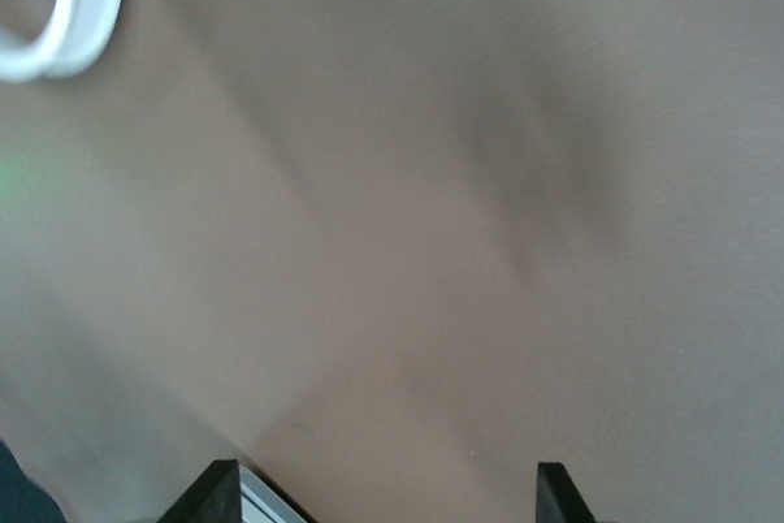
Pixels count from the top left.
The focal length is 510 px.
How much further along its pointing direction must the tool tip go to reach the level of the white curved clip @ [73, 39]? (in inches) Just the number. 3.6
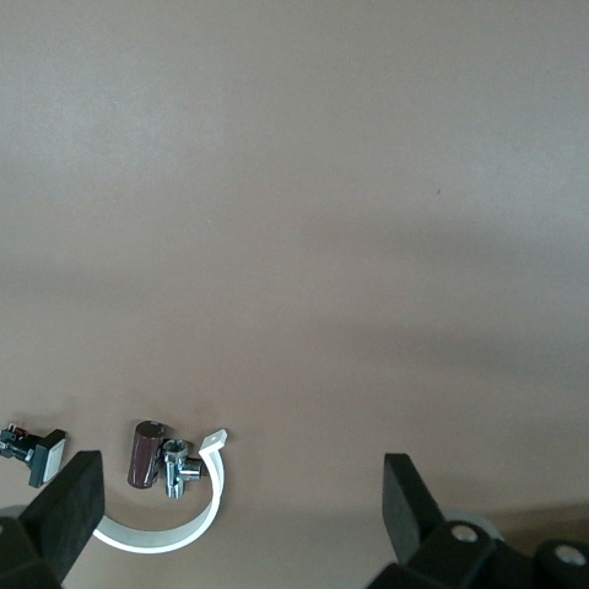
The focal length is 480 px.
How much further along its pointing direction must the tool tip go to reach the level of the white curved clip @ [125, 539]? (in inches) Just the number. 12.7
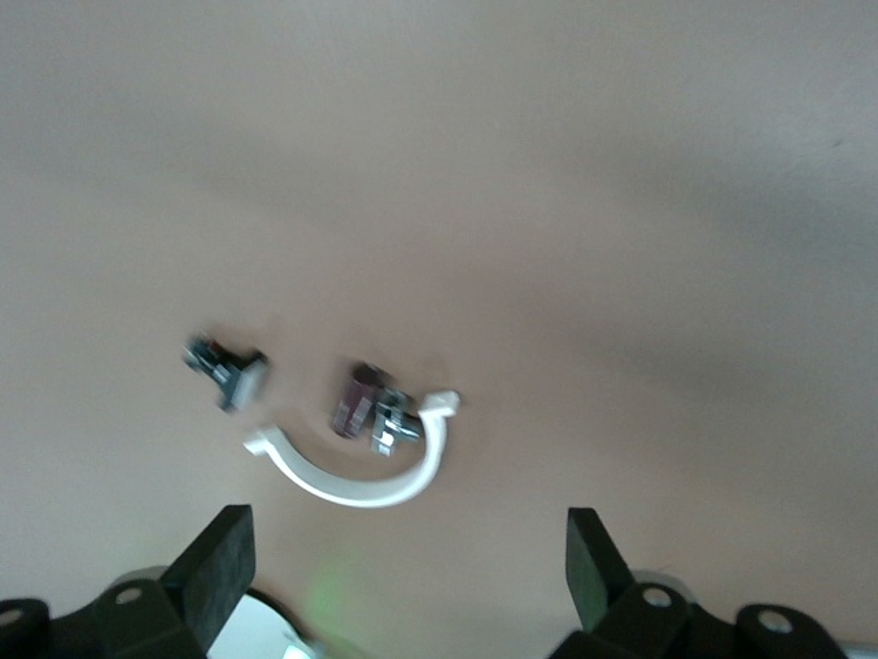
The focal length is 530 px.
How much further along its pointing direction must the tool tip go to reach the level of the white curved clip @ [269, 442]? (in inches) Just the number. 12.2
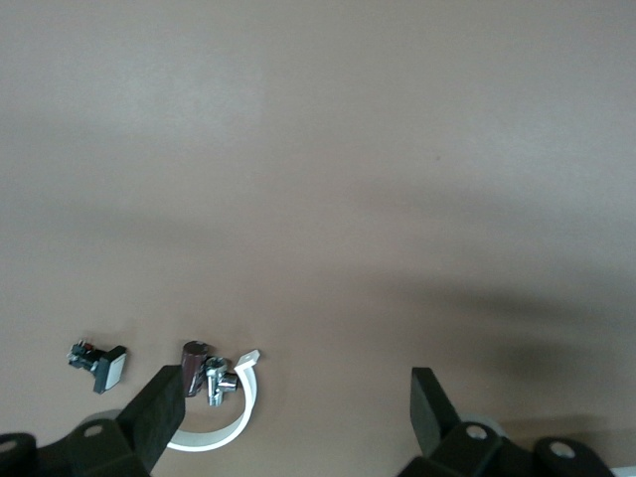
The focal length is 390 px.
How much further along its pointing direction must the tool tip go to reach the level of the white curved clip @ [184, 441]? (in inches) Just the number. 12.2
